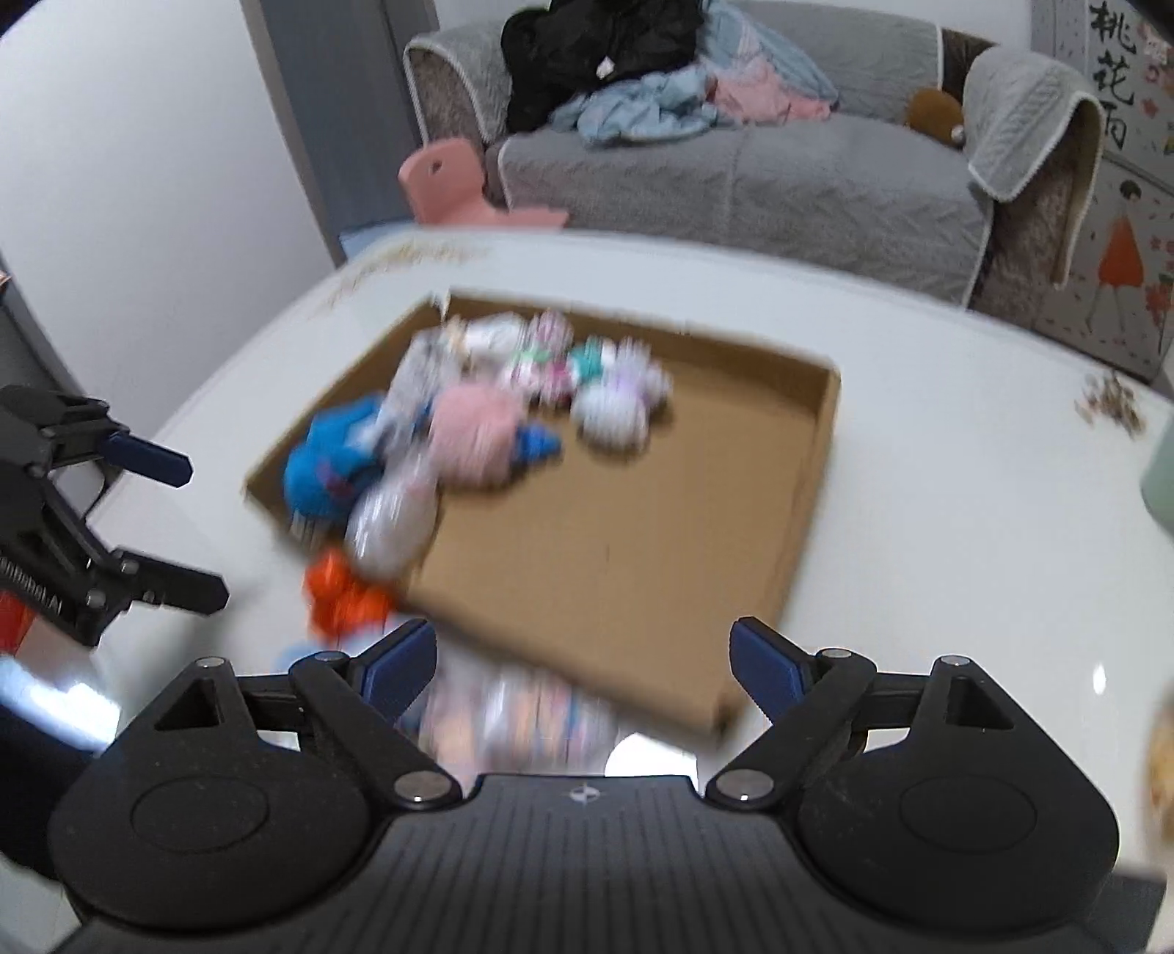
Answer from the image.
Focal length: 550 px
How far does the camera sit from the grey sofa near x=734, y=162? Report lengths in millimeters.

Roughly 931 mm.

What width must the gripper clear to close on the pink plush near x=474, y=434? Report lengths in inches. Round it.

Roughly 2 in.

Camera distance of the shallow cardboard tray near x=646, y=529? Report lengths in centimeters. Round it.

Roughly 30 cm.

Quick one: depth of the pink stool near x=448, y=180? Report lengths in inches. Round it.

Roughly 42 in.

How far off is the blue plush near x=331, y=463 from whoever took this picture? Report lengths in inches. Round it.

Roughly 11 in.

